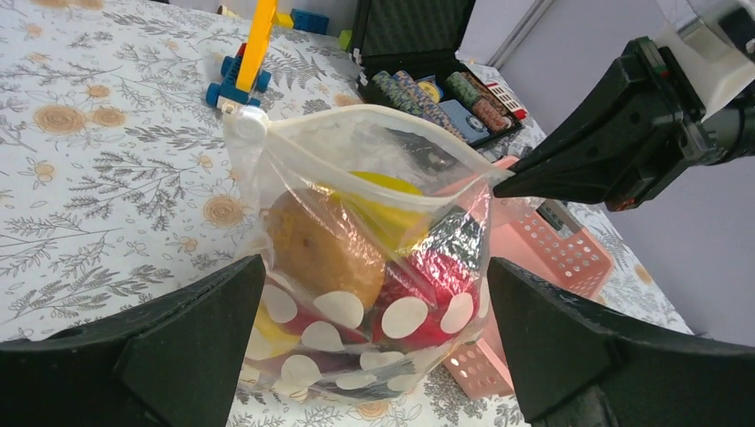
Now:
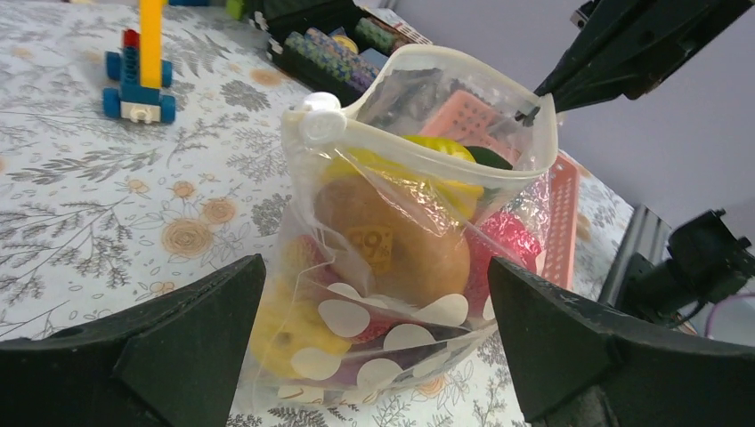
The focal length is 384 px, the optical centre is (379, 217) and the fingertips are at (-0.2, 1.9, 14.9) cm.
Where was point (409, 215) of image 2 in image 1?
[317, 218]
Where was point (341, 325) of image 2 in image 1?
[276, 310]
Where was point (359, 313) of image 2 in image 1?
[288, 302]
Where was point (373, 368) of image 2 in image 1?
[297, 363]
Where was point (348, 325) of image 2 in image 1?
[281, 312]
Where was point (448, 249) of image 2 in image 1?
[355, 258]
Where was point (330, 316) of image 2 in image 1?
[269, 300]
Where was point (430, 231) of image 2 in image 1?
[338, 238]
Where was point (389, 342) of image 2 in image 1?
[306, 336]
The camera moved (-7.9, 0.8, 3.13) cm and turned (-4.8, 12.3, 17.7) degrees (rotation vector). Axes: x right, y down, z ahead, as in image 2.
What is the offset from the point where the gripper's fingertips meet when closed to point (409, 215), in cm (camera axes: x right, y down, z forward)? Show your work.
In image 1: (317, 218)
Lens distortion: small
With the camera's turn undone = (317, 218) rotated by (4.8, -12.3, -17.7) degrees = (228, 218)
Shift in x = 228 − 409 = -181 px
Pixels from centre = 228 − 379 = -151 px
Depth = (focal length × move right − pixels from centre × move ahead) ÷ shift = (384 × (-7.9) − (-151) × 3.13) ÷ (-181) = (-3033.6 − (-472.63)) ÷ (-181) = -2560.97 ÷ (-181) = 14.1 cm
Right of the camera = (x − centre x) × depth ÷ focal length = (409 − 379) × 14.1 ÷ 384 = 1.1 cm
Down from the camera = (y − centre y) × depth ÷ focal length = (215 − 217) × 14.1 ÷ 384 = -0.1 cm
Offset = (right, down, depth) − fingertips = (1.1, -0.1, 14.1) − (-0.2, 1.9, 14.9) = (1.3, -2.0, -0.8) cm
Is that point where the fingertips would close? no
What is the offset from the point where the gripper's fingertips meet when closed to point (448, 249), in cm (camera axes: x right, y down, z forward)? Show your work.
In image 1: (355, 258)
Lens distortion: small
With the camera's turn undone = (355, 258) rotated by (4.8, -12.3, -17.7) degrees = (281, 245)
Shift in x = 281 − 448 = -167 px
Pixels from centre = 281 − 379 = -98 px
Depth = (focal length × move right − pixels from centre × move ahead) ÷ shift = (384 × (-7.9) − (-98) × 3.13) ÷ (-167) = (-3033.6 − (-306.74)) ÷ (-167) = -2726.86 ÷ (-167) = 16.3 cm
Right of the camera = (x − centre x) × depth ÷ focal length = (448 − 379) × 16.3 ÷ 384 = 2.9 cm
Down from the camera = (y − centre y) × depth ÷ focal length = (249 − 217) × 16.3 ÷ 384 = 1.4 cm
Offset = (right, down, depth) − fingertips = (2.9, 1.4, 16.3) − (-0.2, 1.9, 14.9) = (3.1, -0.5, 1.4) cm
Is that point where the fingertips would close? maybe
